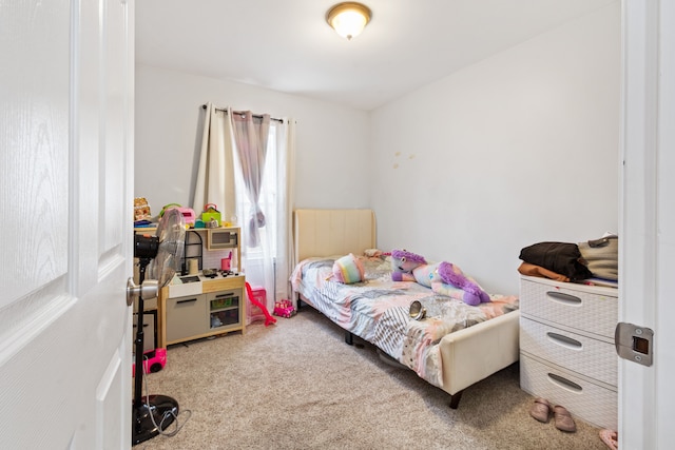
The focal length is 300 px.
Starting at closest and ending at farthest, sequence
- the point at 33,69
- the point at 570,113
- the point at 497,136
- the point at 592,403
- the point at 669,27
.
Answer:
the point at 33,69 < the point at 669,27 < the point at 592,403 < the point at 570,113 < the point at 497,136

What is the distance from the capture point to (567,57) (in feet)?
7.48

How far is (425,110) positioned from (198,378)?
348 cm

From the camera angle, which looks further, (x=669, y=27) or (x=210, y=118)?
(x=210, y=118)

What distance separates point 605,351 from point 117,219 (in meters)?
2.36

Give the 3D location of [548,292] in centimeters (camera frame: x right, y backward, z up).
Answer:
(137, -191, -44)

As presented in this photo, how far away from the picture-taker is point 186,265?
301 centimetres

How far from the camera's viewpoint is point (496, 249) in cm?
278

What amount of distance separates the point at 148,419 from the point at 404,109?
152 inches

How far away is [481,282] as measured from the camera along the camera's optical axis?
2.91m

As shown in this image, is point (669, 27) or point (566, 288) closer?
point (669, 27)

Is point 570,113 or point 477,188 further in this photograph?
point 477,188

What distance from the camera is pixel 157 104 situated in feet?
9.96

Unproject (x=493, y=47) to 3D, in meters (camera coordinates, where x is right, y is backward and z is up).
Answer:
(1.40, -2.66, 1.60)

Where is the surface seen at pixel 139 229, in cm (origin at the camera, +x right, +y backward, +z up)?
(-171, -256, -4)

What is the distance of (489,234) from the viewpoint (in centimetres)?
283

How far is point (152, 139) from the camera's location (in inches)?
119

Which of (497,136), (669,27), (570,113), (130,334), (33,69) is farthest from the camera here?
(497,136)

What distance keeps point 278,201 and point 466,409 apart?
109 inches

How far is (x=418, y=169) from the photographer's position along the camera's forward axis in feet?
11.8

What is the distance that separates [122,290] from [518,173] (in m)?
2.91

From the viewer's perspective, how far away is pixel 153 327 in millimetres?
2541

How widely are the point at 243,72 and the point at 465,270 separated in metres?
3.15
